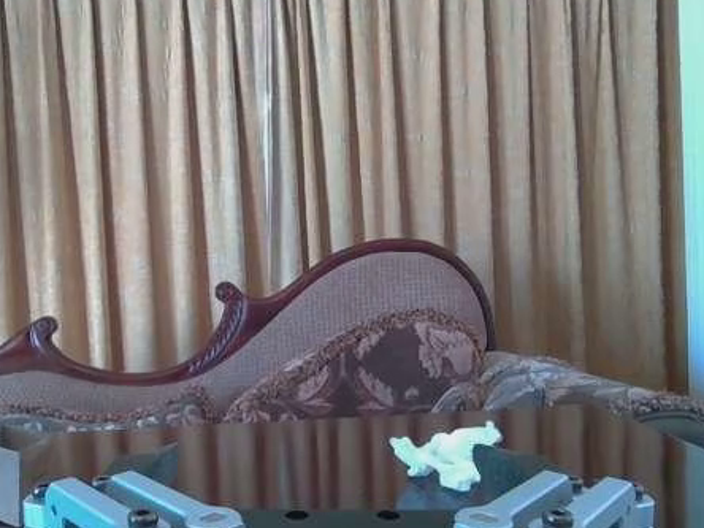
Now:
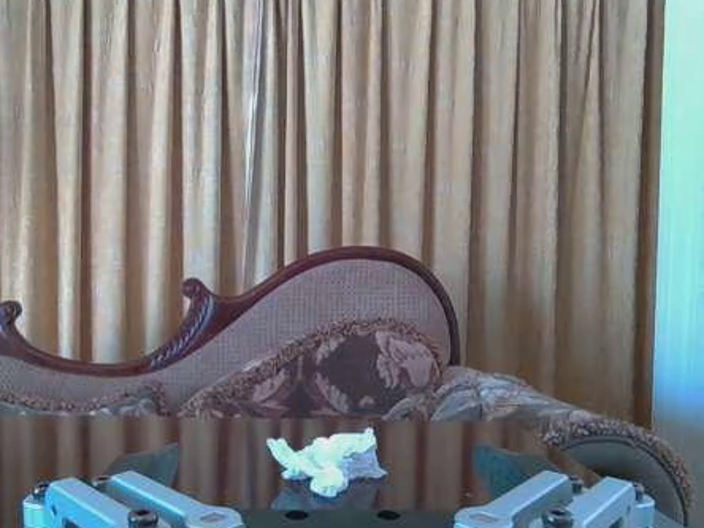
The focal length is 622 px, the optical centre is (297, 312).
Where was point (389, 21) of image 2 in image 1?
[397, 11]
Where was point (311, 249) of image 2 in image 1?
[336, 245]
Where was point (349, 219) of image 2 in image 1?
[371, 212]
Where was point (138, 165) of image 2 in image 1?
[158, 173]
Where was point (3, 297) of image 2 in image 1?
[33, 312]
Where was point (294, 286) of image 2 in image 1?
[326, 282]
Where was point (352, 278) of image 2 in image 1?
[384, 271]
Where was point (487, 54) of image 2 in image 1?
[497, 37]
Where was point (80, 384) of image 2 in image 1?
[121, 395]
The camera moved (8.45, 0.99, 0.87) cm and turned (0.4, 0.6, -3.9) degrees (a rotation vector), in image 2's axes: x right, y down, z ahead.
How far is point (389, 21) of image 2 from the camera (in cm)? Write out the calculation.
Same point in image 1: (397, 11)
Lens distortion: small
With the camera's turn undone = (397, 11) rotated by (-0.4, -0.6, 3.9) degrees = (410, 24)
Parallax in x = 410 - 389 = 21 px
Pixels from centre = 410 - 297 = 113 px
Depth = (focal length * move right - pixels from centre * move ahead) / parallax = (622 * 8.45 - 113 * 0.87) / 21 = (5255.9 - 98.31) / 21 = 5157.59 / 21 = 245.6 cm
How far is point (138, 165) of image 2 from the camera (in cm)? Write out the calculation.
Same point in image 1: (158, 173)
Lens distortion: small
With the camera's turn undone = (158, 173) rotated by (-0.4, -0.6, 3.9) degrees = (161, 168)
Parallax in x = 161 - 138 = 23 px
Pixels from centre = 161 - 297 = -136 px
Depth = (focal length * move right - pixels from centre * move ahead) / parallax = (622 * 8.45 - (-136) * 0.87) / 23 = (5255.9 - (-118.32)) / 23 = 5374.22 / 23 = 233.7 cm
